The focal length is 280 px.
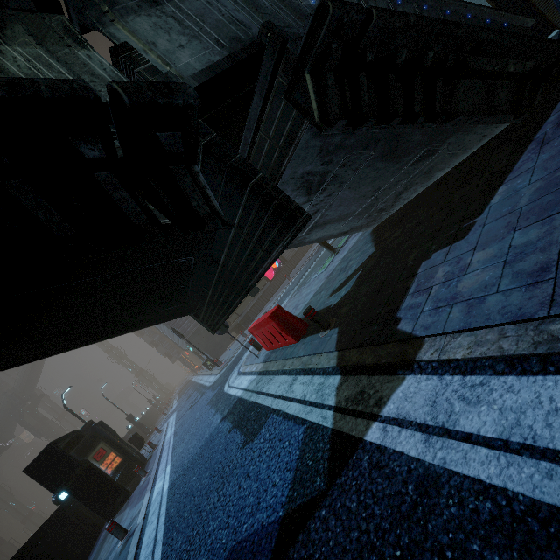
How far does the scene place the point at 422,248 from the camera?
436cm

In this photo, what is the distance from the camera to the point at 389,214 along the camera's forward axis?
305 inches

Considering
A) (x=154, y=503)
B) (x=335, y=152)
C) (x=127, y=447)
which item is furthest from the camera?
(x=127, y=447)

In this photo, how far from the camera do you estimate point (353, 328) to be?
441cm

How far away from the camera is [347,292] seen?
600 cm

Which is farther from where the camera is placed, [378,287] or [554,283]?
[378,287]

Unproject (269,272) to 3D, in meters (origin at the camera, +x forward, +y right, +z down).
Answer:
(23.20, -0.83, -0.62)

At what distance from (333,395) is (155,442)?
20.7 meters

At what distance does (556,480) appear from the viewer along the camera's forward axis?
1.31 meters

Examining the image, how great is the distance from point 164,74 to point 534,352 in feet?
10.2

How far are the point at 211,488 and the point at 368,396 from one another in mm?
3676

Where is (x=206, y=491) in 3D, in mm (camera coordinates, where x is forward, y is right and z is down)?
(4926, -1301, 3717)

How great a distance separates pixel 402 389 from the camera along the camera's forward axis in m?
2.61

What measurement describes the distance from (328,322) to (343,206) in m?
2.43

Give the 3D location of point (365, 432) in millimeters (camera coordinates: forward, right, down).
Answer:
(2605, 794, 1421)

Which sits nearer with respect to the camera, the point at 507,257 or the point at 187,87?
the point at 187,87

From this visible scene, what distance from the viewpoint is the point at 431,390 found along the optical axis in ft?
7.58

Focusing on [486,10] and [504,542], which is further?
[486,10]

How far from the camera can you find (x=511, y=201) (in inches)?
125

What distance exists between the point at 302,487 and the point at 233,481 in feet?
6.56

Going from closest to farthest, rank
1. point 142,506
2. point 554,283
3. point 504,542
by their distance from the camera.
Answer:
1. point 504,542
2. point 554,283
3. point 142,506

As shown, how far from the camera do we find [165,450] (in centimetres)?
1251

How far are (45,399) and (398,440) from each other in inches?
3223
